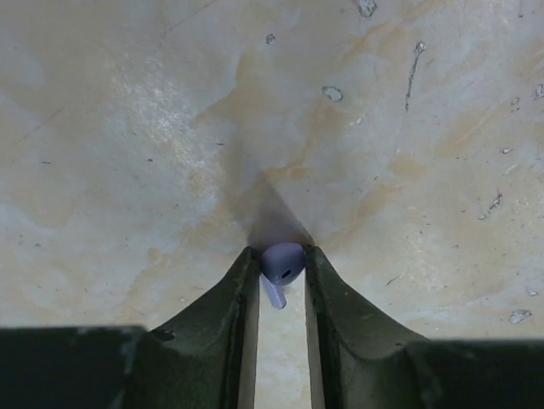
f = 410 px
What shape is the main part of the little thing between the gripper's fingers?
Its main part is rounded, with a short narrow stem sticking out.

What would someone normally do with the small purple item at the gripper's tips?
It looks like a wireless earbud, which is normally worn in the ear to listen to audio.

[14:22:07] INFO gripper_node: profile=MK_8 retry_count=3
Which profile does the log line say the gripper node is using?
The log line gives the profile as MK_8.

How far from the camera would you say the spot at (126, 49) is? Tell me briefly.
108 millimetres or so.

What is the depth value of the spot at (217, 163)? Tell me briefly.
Its depth is about 128 millimetres.

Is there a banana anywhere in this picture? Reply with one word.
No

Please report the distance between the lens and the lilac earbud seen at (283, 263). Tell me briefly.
I'd say 145 millimetres.

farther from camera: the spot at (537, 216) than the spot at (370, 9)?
Yes

